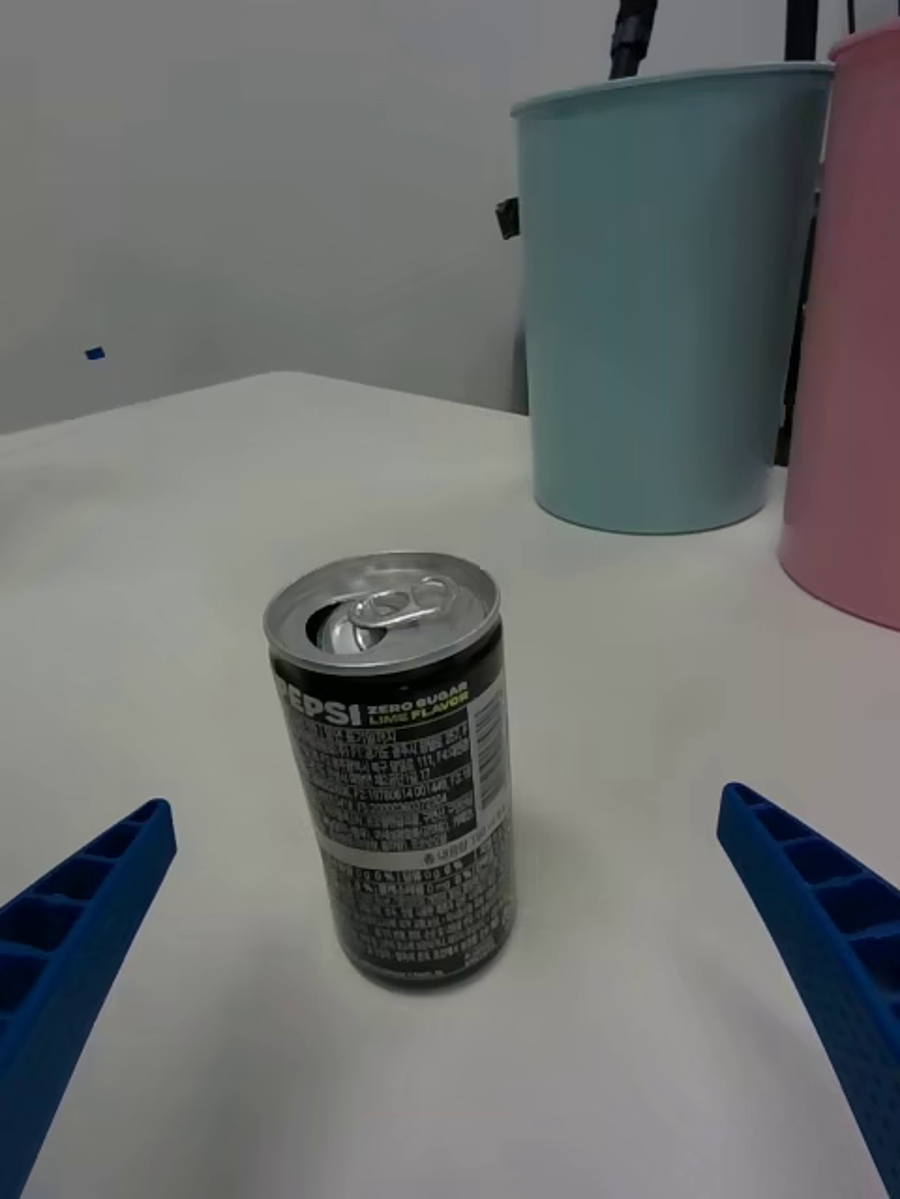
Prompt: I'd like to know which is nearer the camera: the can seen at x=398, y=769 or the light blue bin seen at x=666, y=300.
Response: The can

